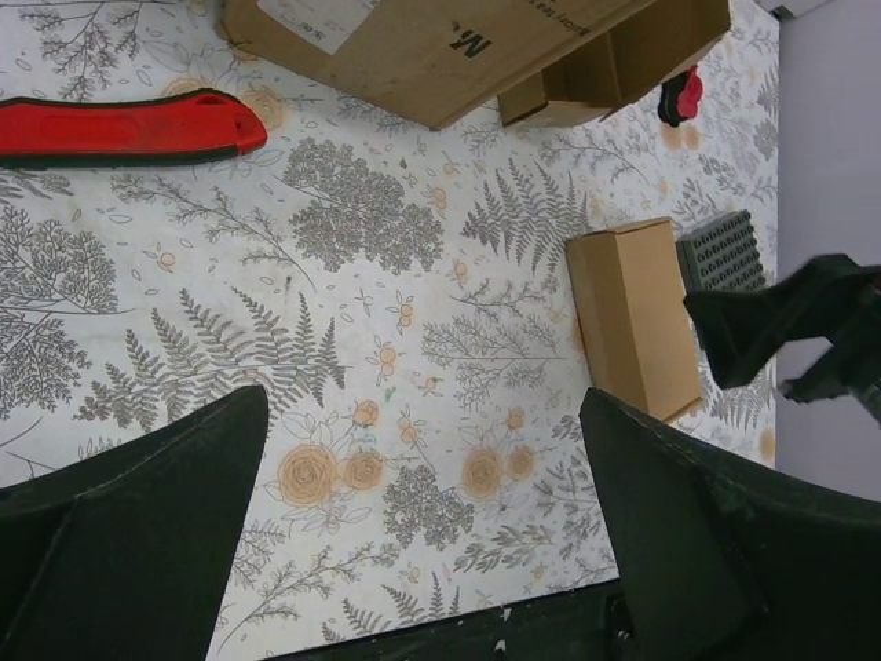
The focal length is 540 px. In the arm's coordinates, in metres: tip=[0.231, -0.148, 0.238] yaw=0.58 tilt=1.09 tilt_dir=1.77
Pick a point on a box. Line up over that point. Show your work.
Box: pixel (628, 289)
Where the gripper would land: (220, 389)
Error right in the picture ~ 0.314 m
Error up in the picture ~ 0.086 m
Picture right, in the arm's axes = (cos(yaw), sin(yaw)) = (cos(0.58), sin(0.58)) = (0.836, 0.548)
Picture up, in the arm's axes = (-sin(yaw), cos(yaw)) = (-0.548, 0.836)
Move = error right * picture right + error up * picture up = 0.314 * (0.836, 0.548) + 0.086 * (-0.548, 0.836) = (0.215, 0.244) m
Target = tip + move = (0.231, -0.148) + (0.215, 0.244) = (0.446, 0.096) m
Length of the move = sqrt(0.215**2 + 0.244**2) = 0.325 m
Lined up before moving (within 0.02 m)? 0.325 >= 0.02, so no
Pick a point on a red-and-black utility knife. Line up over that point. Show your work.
Red-and-black utility knife: pixel (203, 124)
Where the gripper would land: (220, 389)
Error right in the picture ~ -0.023 m
Error up in the picture ~ 0.150 m
Picture right, in the arm's axes = (cos(yaw), sin(yaw)) = (cos(0.58), sin(0.58)) = (0.836, 0.548)
Picture up, in the arm's axes = (-sin(yaw), cos(yaw)) = (-0.548, 0.836)
Move = error right * picture right + error up * picture up = -0.023 * (0.836, 0.548) + 0.150 * (-0.548, 0.836) = (-0.101, 0.113) m
Target = tip + move = (0.231, -0.148) + (-0.101, 0.113) = (0.130, -0.035) m
Length of the move = sqrt((-0.101)**2 + 0.113**2) = 0.152 m
Lined up before moving (within 0.02 m)? 0.152 >= 0.02, so no
